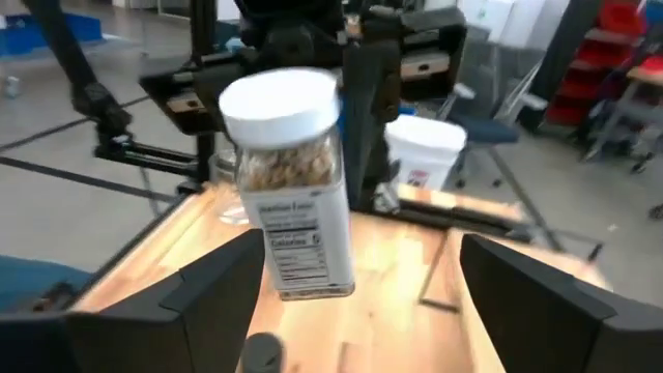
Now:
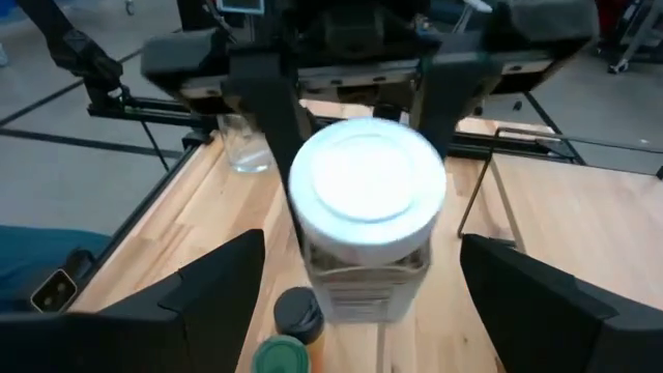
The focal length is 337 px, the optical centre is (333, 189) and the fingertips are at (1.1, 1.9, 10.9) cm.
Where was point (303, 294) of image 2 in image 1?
[269, 340]
